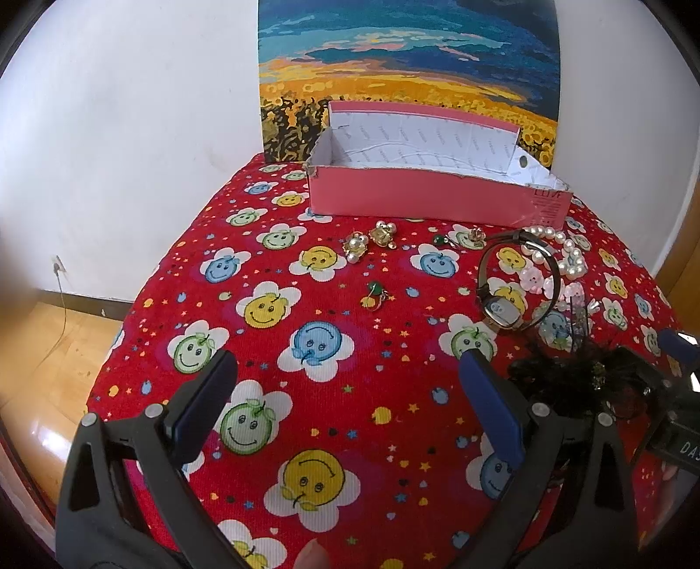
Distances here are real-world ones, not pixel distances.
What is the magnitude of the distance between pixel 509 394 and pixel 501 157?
37.5 cm

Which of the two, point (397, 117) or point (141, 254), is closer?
point (397, 117)

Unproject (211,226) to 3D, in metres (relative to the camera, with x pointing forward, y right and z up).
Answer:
(0.233, -0.129, 0.051)

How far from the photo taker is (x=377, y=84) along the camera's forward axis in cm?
30.1

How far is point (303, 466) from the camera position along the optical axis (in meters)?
0.094

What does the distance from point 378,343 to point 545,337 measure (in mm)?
110

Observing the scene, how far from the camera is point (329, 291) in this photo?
17.2 centimetres

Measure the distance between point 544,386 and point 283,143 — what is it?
41.0 centimetres

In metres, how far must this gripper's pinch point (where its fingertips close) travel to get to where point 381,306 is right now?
0.042

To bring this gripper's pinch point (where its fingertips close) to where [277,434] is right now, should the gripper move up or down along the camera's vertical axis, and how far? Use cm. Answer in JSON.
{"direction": "down", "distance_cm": 3.6}

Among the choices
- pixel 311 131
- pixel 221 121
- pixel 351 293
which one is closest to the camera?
pixel 351 293

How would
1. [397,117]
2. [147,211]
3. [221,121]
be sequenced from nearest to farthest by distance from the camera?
[397,117]
[221,121]
[147,211]

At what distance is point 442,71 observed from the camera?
0.916 ft

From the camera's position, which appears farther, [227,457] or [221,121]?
[221,121]

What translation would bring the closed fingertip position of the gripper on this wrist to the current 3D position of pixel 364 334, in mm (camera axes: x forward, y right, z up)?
(16, 11, 5)

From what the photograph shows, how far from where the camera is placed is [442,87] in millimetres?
294

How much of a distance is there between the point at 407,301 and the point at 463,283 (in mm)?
45

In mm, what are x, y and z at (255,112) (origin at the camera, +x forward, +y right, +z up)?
(370, -152, 280)

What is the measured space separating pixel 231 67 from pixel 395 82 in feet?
0.894

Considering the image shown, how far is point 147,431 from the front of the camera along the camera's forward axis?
0.165ft

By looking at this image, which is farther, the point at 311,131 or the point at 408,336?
the point at 311,131

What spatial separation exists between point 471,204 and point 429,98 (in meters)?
0.213

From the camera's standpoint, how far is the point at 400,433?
10.4cm

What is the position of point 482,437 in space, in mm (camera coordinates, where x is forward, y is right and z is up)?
(98, 64, -74)

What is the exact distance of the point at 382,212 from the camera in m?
0.232

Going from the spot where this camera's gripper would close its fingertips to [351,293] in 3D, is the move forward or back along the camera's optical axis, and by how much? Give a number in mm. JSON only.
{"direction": "forward", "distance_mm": 39}

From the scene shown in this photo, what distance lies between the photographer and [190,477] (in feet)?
0.273
